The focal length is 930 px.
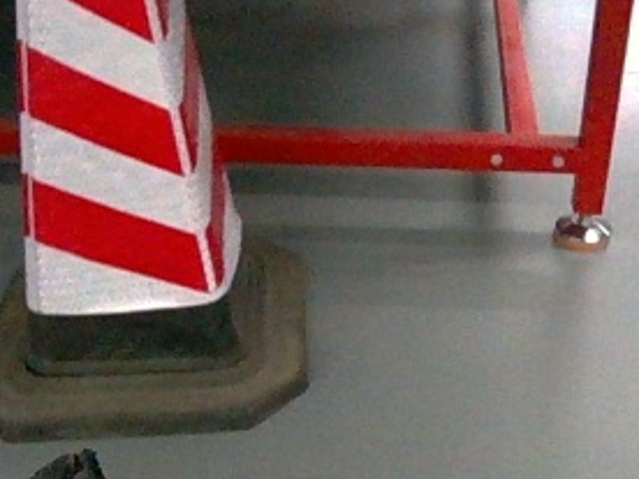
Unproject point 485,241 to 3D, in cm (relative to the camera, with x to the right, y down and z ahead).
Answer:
(23.0, 0.4, 126.8)

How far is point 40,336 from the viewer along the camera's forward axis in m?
0.989

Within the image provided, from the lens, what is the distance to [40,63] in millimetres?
872

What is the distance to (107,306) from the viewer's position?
0.966m

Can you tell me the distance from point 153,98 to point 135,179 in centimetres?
8.3

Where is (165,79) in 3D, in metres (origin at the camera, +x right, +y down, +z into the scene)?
(-0.142, -0.149, 0.883)

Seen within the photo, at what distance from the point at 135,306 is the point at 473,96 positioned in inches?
38.19

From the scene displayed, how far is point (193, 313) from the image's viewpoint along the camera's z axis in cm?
97.6

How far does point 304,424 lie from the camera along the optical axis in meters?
0.957

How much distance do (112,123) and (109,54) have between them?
0.066 meters

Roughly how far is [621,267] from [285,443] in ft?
1.755

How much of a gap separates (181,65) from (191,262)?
196 millimetres

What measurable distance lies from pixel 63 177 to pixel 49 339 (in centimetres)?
18.4

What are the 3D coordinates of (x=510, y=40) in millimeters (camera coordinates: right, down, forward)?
(327, -340, 1571)

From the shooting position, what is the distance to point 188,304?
3.181 feet

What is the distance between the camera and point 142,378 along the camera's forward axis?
3.242 feet

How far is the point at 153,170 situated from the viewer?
0.913 meters

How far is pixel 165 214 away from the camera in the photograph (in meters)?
0.931
